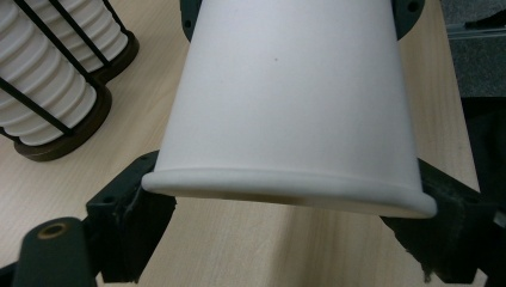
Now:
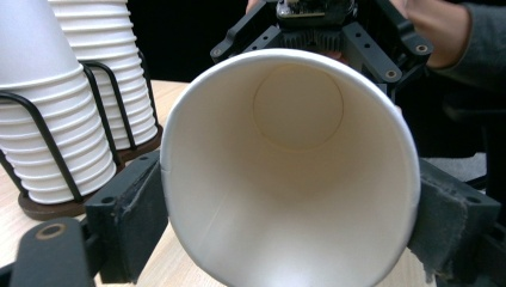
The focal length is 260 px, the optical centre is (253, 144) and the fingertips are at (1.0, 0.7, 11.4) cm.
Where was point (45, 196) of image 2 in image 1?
[36, 137]
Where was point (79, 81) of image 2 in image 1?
out of view
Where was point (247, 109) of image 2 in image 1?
out of view
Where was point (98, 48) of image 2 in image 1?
out of view
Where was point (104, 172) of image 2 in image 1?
[82, 99]
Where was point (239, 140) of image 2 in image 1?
out of view
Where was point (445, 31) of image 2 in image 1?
out of view
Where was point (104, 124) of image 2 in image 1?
[57, 45]
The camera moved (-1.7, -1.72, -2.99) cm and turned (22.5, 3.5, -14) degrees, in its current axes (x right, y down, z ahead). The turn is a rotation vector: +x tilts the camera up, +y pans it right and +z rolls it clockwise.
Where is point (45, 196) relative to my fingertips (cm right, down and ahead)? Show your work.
In image 1: (36, 137)
Lens distortion: small
With the camera's turn undone = (36, 137) rotated by (-22.5, -3.5, 14) degrees = (-3, 184)
Parallax in x = -3 − 45 = -48 px
Pixels from centre = -3 − 253 = -256 px
Depth = (focal length × move right − pixels from centre × move ahead) ÷ parallax = (260 × (-1.7) − (-256) × (-2.99)) ÷ (-48) = (-442 − 765.44) ÷ (-48) = -1207.44 ÷ (-48) = 25.2 cm
Right of the camera ≈ -20.3 cm
Down from the camera ≈ 5.2 cm
Offset = (right, down, depth) − fingertips = (-20.3, 5.2, 25.2) − (1.0, 0.7, 11.4) = (-21.3, 4.5, 13.8) cm
If I closed now, would that point be between the fingertips? no
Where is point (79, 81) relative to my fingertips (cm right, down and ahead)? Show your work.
In image 1: out of view, so can't triangulate
Depth by eye ≈ 23.2 cm
Right of the camera ≈ -15.7 cm
Down from the camera ≈ -5.6 cm
Offset = (right, down, depth) − fingertips = (-15.7, -5.6, 23.2) − (1.0, 0.7, 11.4) = (-16.7, -6.3, 11.8) cm
If I closed now, would that point be between the fingertips? no
